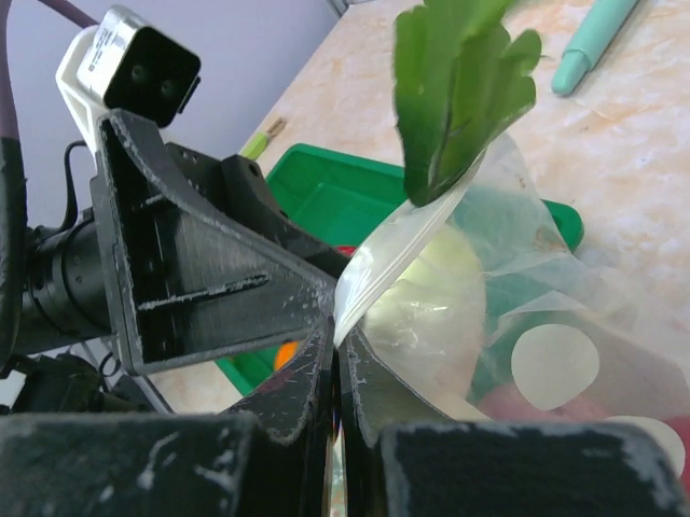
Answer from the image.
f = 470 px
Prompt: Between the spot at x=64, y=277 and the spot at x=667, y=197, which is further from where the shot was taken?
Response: The spot at x=667, y=197.

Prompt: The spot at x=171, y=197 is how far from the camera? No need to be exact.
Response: Approximately 0.17 meters.

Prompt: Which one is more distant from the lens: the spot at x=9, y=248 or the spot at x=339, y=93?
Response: The spot at x=339, y=93.

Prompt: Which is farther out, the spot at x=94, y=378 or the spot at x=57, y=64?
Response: The spot at x=57, y=64.

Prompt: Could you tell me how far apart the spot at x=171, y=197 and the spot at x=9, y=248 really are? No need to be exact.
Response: Approximately 0.07 meters.

